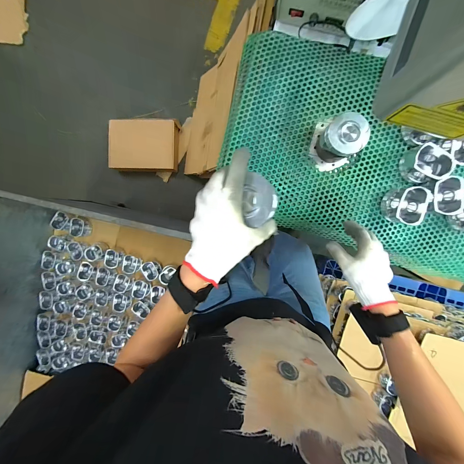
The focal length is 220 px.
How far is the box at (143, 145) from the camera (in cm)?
113.9
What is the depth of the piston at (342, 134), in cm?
43.4
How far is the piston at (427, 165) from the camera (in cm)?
43.8
